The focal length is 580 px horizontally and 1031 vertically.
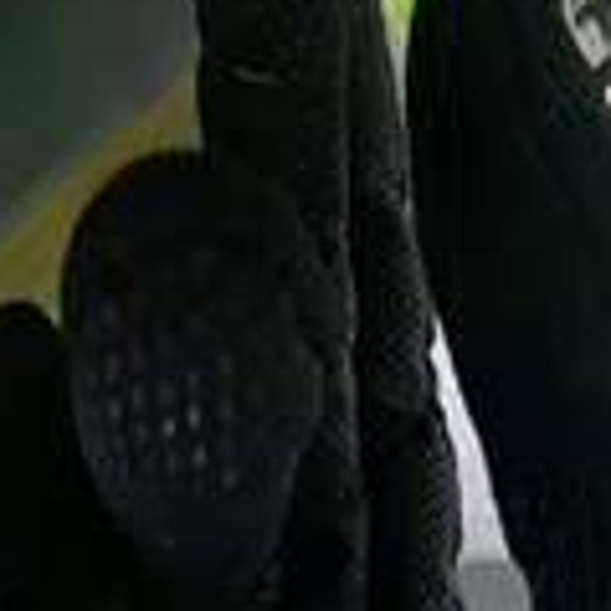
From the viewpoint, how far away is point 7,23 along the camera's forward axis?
0.159m

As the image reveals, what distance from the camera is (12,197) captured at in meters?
0.234

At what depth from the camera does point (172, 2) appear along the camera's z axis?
24.8cm

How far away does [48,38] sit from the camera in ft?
0.594

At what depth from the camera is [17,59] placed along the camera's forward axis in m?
0.174

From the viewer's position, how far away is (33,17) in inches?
6.64

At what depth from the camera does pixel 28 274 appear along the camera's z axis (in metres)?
0.315

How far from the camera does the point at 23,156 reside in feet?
0.715
